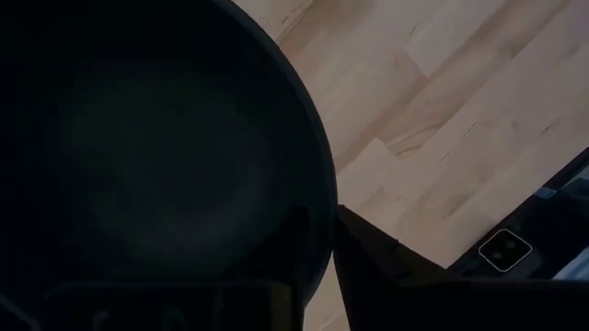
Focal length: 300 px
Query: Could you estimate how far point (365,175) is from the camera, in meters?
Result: Somewhere near 0.336m.
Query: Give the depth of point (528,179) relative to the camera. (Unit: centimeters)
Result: About 35.8cm.
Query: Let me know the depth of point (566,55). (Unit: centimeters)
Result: That's 31.7cm.
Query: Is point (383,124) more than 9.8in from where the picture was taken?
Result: Yes.
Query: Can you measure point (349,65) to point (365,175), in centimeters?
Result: Around 11.9cm, point to point.
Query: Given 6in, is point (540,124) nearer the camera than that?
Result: No.
